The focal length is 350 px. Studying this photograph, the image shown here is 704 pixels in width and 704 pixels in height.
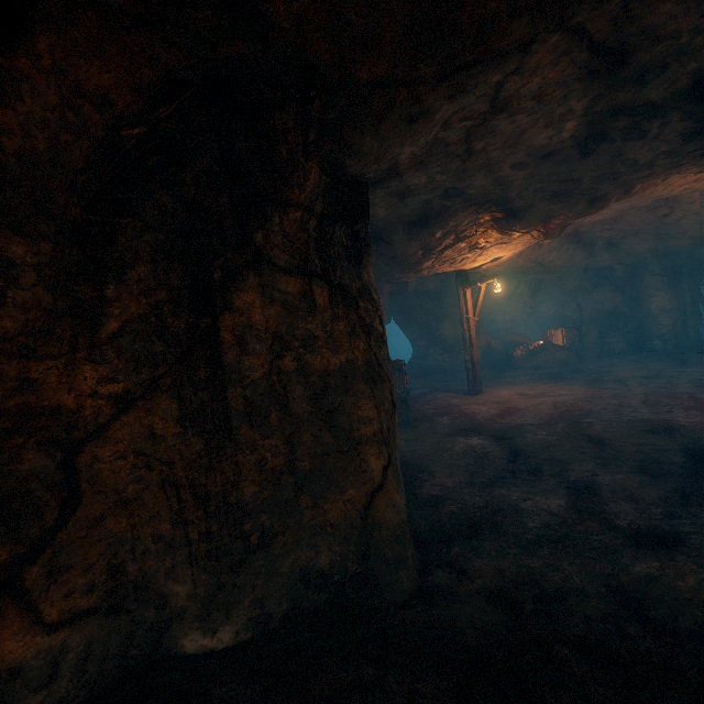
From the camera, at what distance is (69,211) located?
7.50ft

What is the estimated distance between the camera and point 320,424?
3.63 metres

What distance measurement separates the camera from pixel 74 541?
2543 millimetres

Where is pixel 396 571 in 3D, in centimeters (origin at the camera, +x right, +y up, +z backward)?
(44, -218, -350)

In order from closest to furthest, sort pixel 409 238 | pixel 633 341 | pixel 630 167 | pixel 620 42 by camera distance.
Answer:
1. pixel 620 42
2. pixel 630 167
3. pixel 409 238
4. pixel 633 341

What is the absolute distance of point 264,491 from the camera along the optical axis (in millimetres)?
3400

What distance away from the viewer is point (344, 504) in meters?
3.58

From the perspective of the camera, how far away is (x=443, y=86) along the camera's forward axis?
9.47 ft

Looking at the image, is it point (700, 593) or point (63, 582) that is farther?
point (700, 593)

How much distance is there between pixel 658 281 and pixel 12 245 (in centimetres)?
2520

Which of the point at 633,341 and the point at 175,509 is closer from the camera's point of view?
the point at 175,509

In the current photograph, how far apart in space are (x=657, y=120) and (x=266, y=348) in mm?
6370

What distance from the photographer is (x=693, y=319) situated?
1866cm

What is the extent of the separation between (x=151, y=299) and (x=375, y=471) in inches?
107

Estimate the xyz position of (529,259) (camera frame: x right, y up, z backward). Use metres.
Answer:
(7.05, 3.69, -13.98)

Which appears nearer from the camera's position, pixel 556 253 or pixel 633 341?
pixel 556 253

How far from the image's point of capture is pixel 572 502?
15.6 ft

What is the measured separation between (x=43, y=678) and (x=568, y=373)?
58.0 ft

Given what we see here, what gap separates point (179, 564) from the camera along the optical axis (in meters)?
3.02

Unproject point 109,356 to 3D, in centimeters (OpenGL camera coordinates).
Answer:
(-179, -4, -260)

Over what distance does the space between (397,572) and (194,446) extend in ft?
7.64

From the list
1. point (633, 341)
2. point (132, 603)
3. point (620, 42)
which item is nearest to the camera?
point (132, 603)

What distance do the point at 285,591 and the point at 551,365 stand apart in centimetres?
1863
